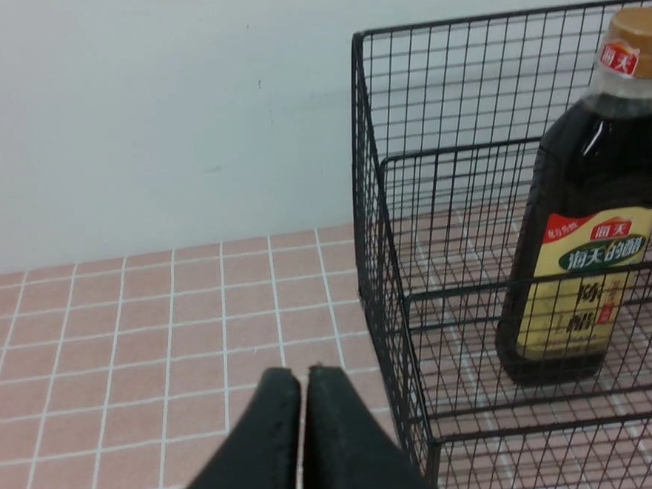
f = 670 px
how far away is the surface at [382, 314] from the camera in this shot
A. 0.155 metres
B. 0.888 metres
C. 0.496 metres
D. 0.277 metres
C.
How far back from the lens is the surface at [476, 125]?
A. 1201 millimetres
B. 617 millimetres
B.
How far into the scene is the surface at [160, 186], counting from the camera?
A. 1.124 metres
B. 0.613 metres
B.
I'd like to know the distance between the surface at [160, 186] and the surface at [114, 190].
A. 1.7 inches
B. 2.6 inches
A.
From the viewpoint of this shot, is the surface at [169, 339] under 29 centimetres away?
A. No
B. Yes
A.
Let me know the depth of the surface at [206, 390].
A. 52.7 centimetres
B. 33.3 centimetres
A.
